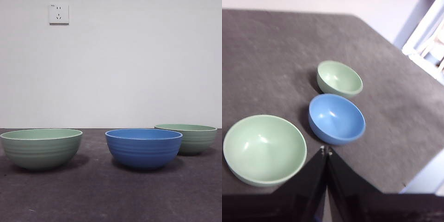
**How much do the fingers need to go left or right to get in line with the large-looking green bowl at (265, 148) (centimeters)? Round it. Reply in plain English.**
My estimate is 12 cm to the left.

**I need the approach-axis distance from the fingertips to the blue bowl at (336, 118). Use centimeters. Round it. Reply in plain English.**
I'd say 39 cm.

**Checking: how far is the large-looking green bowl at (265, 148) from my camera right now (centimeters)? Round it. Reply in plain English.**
It's roughly 41 cm from the lens.

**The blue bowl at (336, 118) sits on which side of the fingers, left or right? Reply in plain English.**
That's right.

